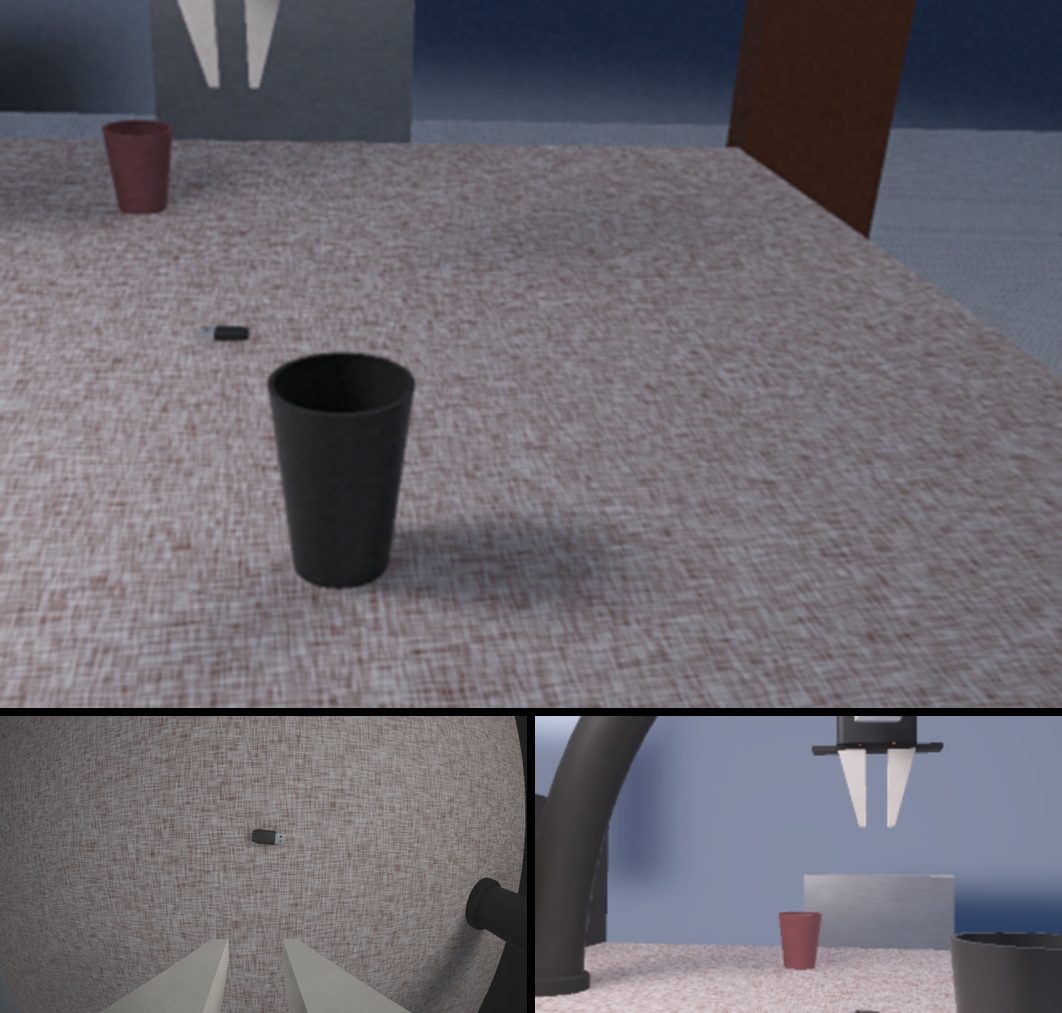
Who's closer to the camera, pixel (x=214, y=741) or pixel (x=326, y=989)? pixel (x=326, y=989)
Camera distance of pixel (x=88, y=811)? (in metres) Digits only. 0.273
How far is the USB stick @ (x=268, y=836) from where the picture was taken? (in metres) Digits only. 0.275
